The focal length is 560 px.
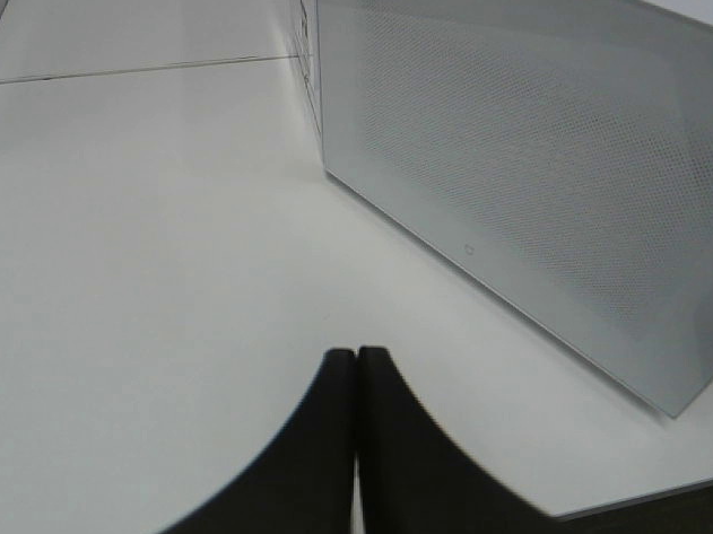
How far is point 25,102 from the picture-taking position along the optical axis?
58.6 centimetres

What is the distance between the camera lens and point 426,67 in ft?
1.172

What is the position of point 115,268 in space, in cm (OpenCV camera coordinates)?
(-19.1, 0.1, 44.4)

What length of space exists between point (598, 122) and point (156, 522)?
1.071 feet

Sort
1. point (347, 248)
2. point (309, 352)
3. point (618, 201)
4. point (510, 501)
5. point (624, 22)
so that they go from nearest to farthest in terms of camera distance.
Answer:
point (510, 501) → point (624, 22) → point (618, 201) → point (309, 352) → point (347, 248)

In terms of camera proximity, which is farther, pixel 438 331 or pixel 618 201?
pixel 438 331

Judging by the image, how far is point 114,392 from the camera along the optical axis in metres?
0.377

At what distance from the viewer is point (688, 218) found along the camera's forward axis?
278mm

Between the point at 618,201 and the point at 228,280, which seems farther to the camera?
the point at 228,280

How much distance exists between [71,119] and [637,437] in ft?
1.882

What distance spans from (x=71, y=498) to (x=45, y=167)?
1.048 feet

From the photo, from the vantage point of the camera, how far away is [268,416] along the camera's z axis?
0.367 metres

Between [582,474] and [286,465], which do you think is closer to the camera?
[286,465]

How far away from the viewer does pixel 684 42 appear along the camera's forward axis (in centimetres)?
24.0

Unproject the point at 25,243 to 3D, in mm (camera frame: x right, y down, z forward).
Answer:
(-271, -20, 460)

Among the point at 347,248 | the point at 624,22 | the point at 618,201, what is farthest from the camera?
the point at 347,248

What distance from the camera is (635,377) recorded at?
366mm

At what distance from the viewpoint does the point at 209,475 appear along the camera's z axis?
0.343 meters

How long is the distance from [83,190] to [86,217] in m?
0.037

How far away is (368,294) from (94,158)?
0.997 feet

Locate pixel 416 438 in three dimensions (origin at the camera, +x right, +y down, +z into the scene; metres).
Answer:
(0.009, 0.025, 0.083)

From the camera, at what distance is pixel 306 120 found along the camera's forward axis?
0.571 m

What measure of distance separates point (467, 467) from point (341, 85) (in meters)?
0.398
